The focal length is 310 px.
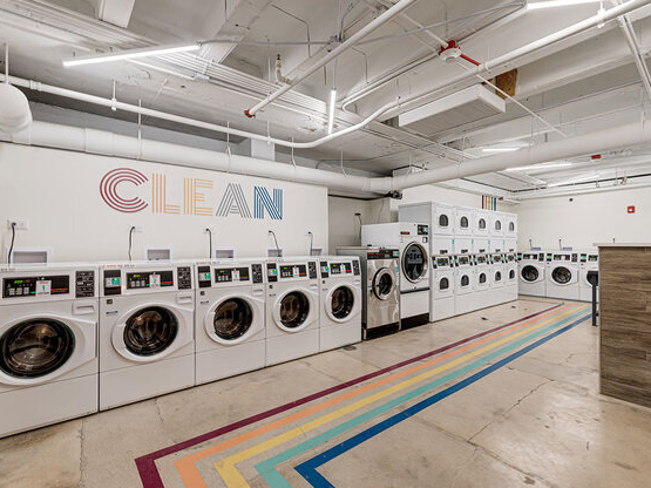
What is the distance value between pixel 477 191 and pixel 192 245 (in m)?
7.07

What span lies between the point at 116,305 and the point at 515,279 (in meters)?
8.12

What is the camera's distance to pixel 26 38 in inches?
99.7

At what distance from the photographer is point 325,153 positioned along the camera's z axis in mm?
5596

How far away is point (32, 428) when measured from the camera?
2.45m

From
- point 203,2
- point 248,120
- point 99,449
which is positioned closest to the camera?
point 99,449

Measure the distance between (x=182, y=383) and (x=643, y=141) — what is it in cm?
553

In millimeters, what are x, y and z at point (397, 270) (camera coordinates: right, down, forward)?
(1167, 424, 4967)

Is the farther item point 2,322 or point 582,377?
point 582,377

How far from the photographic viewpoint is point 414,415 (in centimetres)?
247

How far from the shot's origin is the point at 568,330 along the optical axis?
4.86 metres

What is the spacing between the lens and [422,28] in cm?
210

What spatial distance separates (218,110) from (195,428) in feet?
10.9

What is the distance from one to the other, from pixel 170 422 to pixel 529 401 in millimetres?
3022

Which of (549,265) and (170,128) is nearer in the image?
(170,128)

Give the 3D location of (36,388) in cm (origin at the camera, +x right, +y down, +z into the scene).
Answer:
(-216, 109, 245)

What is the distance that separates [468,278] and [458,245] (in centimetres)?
75

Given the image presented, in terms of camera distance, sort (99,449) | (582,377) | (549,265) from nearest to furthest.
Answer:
1. (99,449)
2. (582,377)
3. (549,265)

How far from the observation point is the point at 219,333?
337cm

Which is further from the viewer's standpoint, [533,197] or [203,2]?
[533,197]

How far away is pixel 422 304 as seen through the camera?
5424 mm

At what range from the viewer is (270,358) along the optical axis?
3.59 m

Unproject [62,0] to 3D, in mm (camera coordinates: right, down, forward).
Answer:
(-2060, -1919, 2561)
